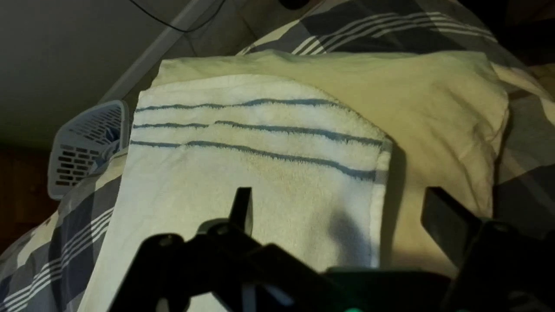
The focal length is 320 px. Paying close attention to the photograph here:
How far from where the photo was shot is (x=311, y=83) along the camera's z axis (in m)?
0.295

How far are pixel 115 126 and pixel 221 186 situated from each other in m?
1.543

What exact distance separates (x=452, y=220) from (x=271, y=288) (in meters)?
0.090

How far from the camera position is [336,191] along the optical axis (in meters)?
0.236

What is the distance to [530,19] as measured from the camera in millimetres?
828

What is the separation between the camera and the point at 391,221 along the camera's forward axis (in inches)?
9.23

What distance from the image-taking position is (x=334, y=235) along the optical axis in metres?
0.231

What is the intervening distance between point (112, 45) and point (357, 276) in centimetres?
186.7

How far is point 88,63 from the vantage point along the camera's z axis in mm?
1646

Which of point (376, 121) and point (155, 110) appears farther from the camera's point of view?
point (155, 110)

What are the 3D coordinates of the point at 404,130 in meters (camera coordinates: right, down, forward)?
(0.099, -0.022, 0.250)

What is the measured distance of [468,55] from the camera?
28.5 cm

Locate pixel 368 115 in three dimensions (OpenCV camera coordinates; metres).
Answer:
(0.073, -0.035, 0.260)

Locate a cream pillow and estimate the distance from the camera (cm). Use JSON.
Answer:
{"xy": [451, 113], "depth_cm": 25.5}

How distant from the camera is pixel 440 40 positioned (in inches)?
15.04

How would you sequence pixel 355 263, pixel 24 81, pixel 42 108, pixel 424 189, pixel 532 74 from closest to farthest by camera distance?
pixel 355 263 < pixel 424 189 < pixel 532 74 < pixel 24 81 < pixel 42 108

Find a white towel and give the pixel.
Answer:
[243, 182]

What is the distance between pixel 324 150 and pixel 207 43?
1.521m

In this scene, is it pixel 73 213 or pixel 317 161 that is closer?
pixel 317 161
